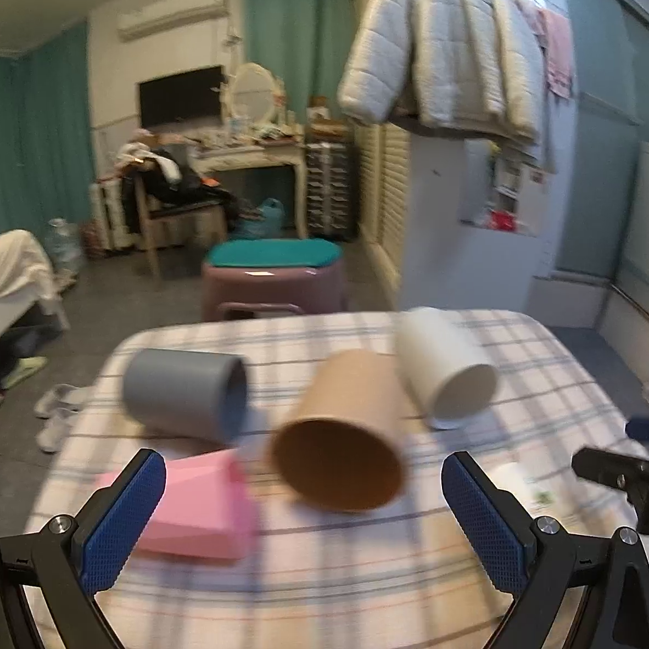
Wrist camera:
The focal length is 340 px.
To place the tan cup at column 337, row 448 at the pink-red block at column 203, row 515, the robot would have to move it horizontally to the left in the image.
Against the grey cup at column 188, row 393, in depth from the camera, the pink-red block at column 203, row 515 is closer.
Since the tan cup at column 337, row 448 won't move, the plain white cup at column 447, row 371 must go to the left in the image to meet it.
